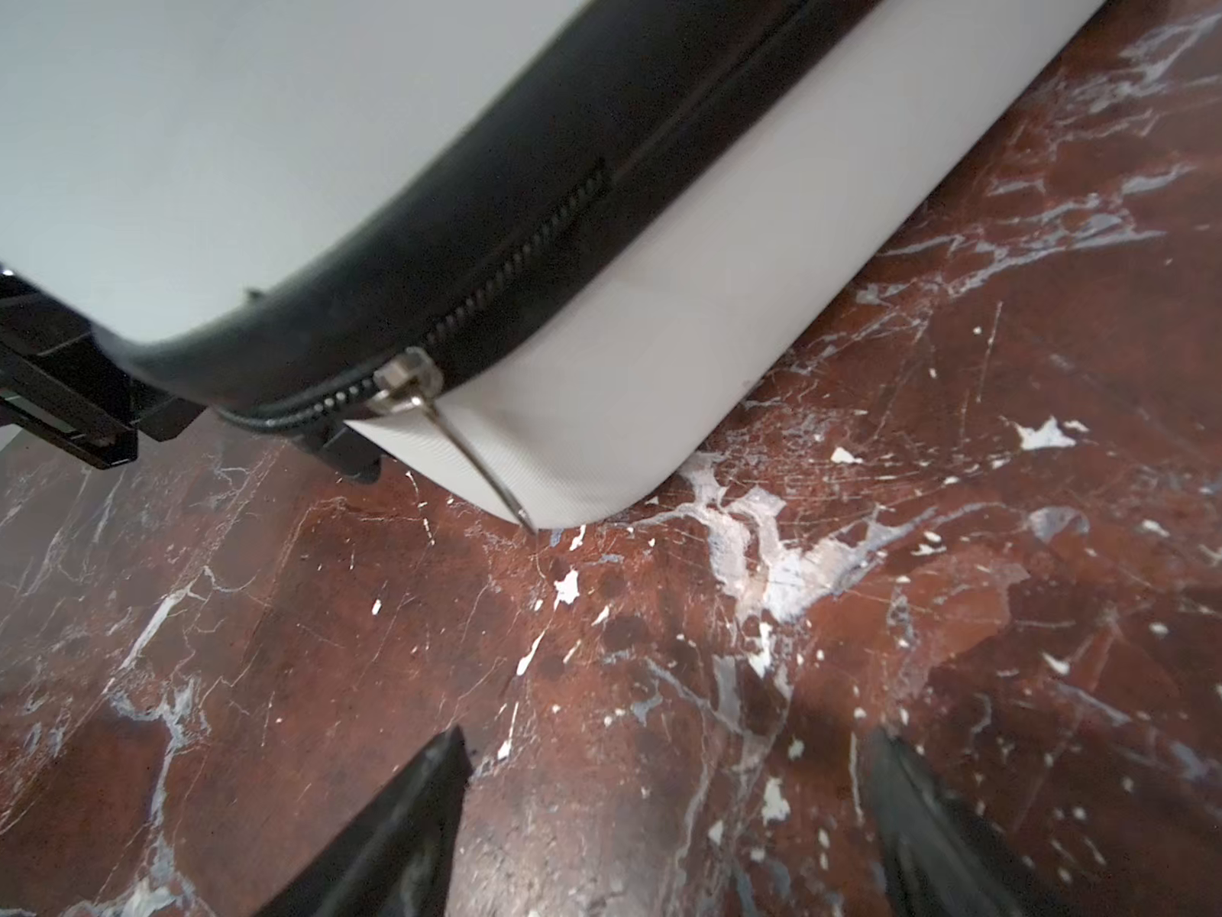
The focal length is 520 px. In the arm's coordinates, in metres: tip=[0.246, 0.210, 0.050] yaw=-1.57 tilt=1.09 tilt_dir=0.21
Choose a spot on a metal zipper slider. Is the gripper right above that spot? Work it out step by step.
Metal zipper slider: pixel (405, 384)
Where the gripper would land: (719, 774)
Error right in the picture: about -0.024 m
Error up in the picture: about 0.050 m
Picture right, in the arm's axes = (cos(yaw), sin(yaw)) = (cos(-1.57), sin(-1.57)) = (0.001, -1.000)
Picture up, in the arm's axes = (-sin(yaw), cos(yaw)) = (1.000, 0.001)
Move = error right * picture right + error up * picture up = -0.024 * (0.001, -1.000) + 0.050 * (1.000, 0.001) = (0.050, 0.024) m
New position = tip + move = (0.246, 0.210) + (0.050, 0.024) = (0.296, 0.234) m
Length of the move = sqrt(0.050^2 + 0.024^2) = 0.055 m
Lined up (within 0.02 m)? 0.055 >= 0.02, so no
